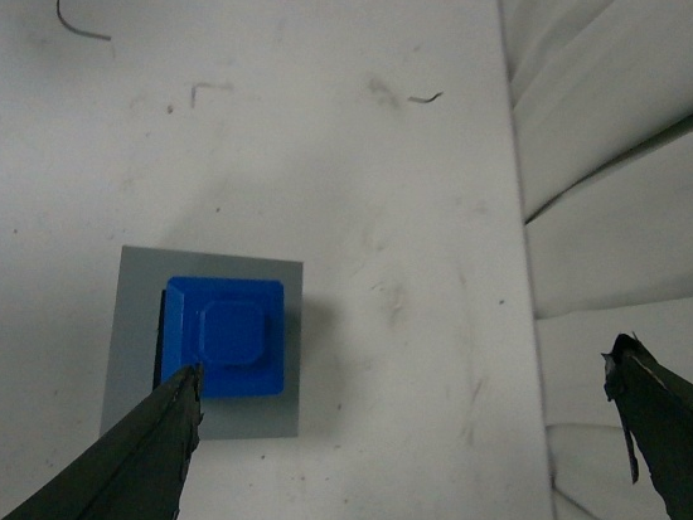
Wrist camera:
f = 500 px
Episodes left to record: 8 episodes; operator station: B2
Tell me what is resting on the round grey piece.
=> The grey piece is square, not round; a blue block is on it.
Of the two, the block at 226,338 and point 344,469, which is closest to the camera?
=> The block at 226,338
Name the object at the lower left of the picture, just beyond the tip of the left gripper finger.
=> A blue block on a grey square
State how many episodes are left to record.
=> There are 8 episodes left to record.
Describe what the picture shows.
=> A blue block sits on a grey square on a scuffed white surface, with two dark gripper fingers reaching in from the bottom corners and pale fabric along the right side.
